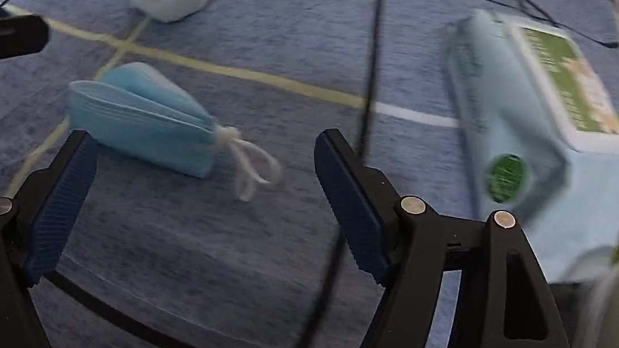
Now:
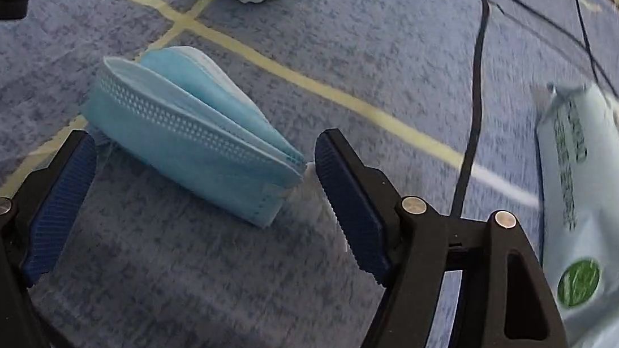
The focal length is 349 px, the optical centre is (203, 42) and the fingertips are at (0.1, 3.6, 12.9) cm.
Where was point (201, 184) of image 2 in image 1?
[148, 152]
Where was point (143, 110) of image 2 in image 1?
[103, 112]
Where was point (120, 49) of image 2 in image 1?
[82, 74]
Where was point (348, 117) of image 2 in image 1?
[252, 87]
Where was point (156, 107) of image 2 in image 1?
[112, 108]
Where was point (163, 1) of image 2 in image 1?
[108, 35]
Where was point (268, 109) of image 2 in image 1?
[191, 93]
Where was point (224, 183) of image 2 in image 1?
[163, 148]
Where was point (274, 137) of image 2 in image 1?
[197, 111]
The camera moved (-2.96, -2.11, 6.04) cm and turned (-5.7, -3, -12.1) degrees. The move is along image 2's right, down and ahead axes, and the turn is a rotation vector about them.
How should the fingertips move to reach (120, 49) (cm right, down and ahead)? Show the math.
In image 1: (82, 74)
Lens distortion: small
With the camera's turn undone = (82, 74) rotated by (5.7, 3, 12.1) degrees = (102, 16)
Disparity in y = 16 − 49 = -33 px
Pixels from centre = 16 − 42 = -26 px
Depth = (focal length × move down − pixels from centre × move ahead) ÷ disparity = (349 × (-2.11) − (-26) × 6.04) ÷ (-33) = (-736.39 − (-157.04)) ÷ (-33) = -579.35 ÷ (-33) = 17.6 cm
Right of the camera = (x − centre x) × depth ÷ focal length = (120 − 203) × 17.6 ÷ 349 = -4.2 cm
Down from the camera = (y − centre y) × depth ÷ focal length = (49 − 42) × 17.6 ÷ 349 = 0.4 cm
Offset = (right, down, depth) − fingertips = (-4.2, 0.4, 17.6) − (0.1, 3.6, 12.9) = (-4.3, -3.2, 4.7) cm
Between the fingers? no
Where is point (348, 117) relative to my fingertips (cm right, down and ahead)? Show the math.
In image 1: (252, 87)
Lens distortion: too large to triangulate
Estimated depth ≈ 14.8 cm
Right of the camera ≈ 6.7 cm
Down from the camera ≈ 3.5 cm
Offset = (right, down, depth) − fingertips = (6.7, 3.5, 14.8) − (0.1, 3.6, 12.9) = (6.6, -0.1, 1.9) cm
Between the fingers? no
